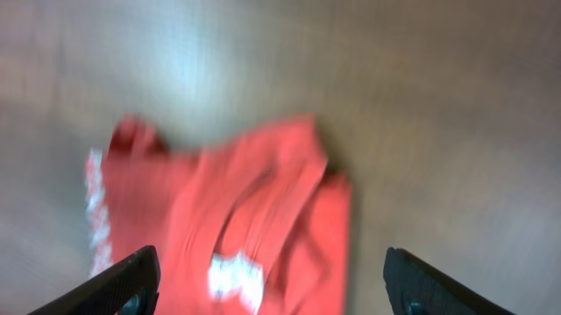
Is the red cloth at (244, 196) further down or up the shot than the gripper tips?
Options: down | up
up
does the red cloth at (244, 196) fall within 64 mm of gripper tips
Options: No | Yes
No
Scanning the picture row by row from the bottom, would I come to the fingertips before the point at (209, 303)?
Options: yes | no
no
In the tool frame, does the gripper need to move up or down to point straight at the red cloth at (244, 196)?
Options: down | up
down
